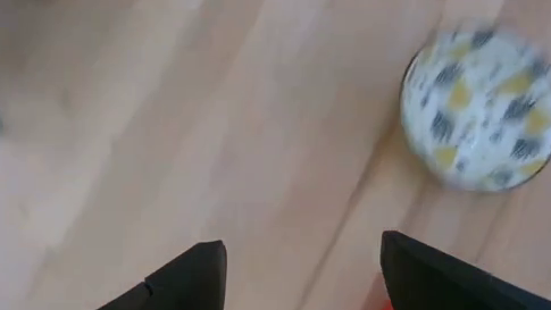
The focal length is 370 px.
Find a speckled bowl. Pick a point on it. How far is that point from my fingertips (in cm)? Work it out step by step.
Where the fingertips would meet: pixel (300, 245), depth ≈ 11.0 cm
Speckled bowl: pixel (482, 105), depth ≈ 29.8 cm
Forward = object depth − fingertip depth = 29.8 − 11.0 = 18.8 cm
Right of the fingertips ≈ 16.6 cm
Down from the fingertips ≈ -8.1 cm
Straight-line distance = √(forward² + right² + down²) = √(18.8² + 16.6² + (-8.1)²) = 26.4 cm
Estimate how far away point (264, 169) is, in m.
0.297
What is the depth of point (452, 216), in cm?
30.5
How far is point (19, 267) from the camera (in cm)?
27.6
